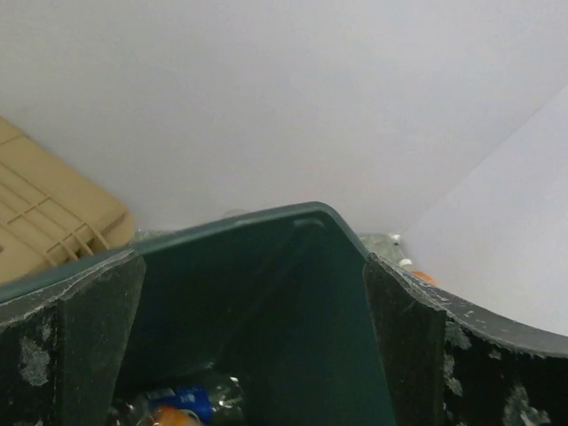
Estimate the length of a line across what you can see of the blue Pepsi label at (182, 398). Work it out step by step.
Physical span: about 7.5 cm
Edge pixels: (152, 391), (210, 406)
Span in pixels = sqrt((210 - 152)^2 + (406 - 391)^2) = 60 px
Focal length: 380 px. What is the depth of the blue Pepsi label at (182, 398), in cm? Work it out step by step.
Depth = focal length * physical span / span in pixels = 380 * 7.5 / 60 = 47.5 cm
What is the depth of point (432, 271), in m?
0.960
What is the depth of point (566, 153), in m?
0.725
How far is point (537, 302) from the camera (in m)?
0.756
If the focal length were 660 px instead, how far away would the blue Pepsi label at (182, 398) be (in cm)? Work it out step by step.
Depth = focal length * physical span / span in pixels = 660 * 7.5 / 60 = 82.5 cm
